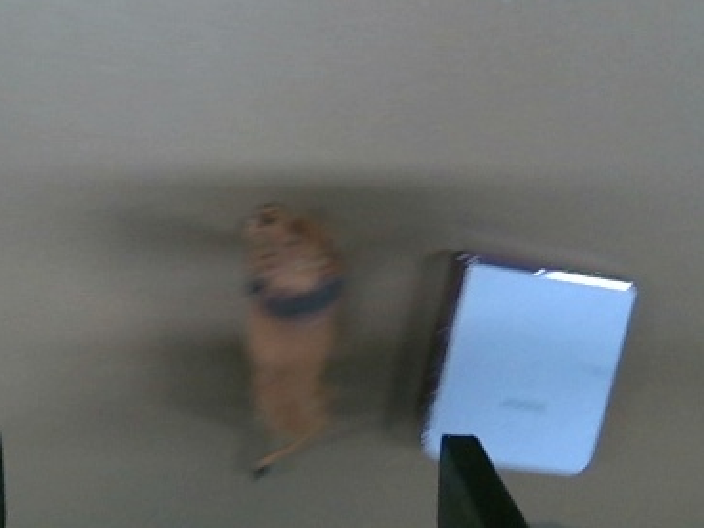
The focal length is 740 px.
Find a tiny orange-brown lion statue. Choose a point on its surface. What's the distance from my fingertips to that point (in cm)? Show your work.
Where the fingertips would meet: pixel (223, 451), depth ≈ 16.4 cm
Tiny orange-brown lion statue: pixel (295, 276), depth ≈ 24.1 cm
Forward = object depth - fingertip depth = 24.1 - 16.4 = 7.7 cm
Right of the fingertips ≈ 1.9 cm
Down from the fingertips ≈ -2.8 cm
Straight-line distance = √(forward² + right² + down²) = √(7.7² + 1.9² + (-2.8)²) = 8.4 cm
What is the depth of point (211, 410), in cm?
31.4
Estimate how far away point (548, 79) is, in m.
0.298
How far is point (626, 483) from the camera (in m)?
0.329
